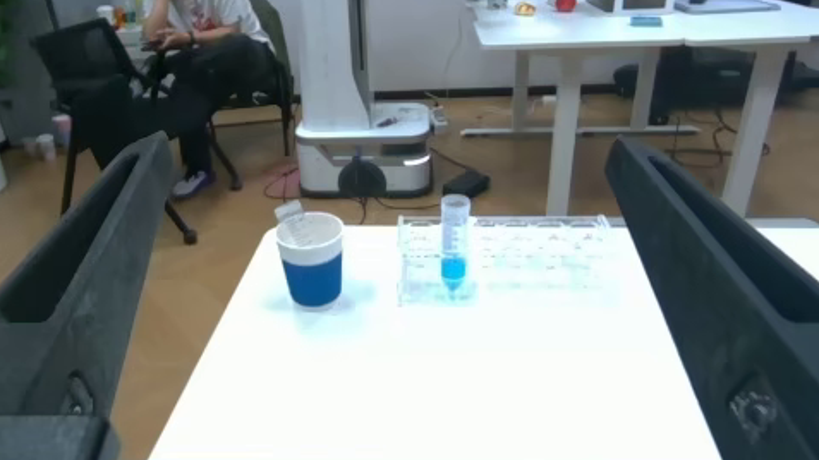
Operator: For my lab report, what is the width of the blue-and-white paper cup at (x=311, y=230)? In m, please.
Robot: 0.063
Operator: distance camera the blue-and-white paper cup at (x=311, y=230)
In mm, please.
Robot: 628
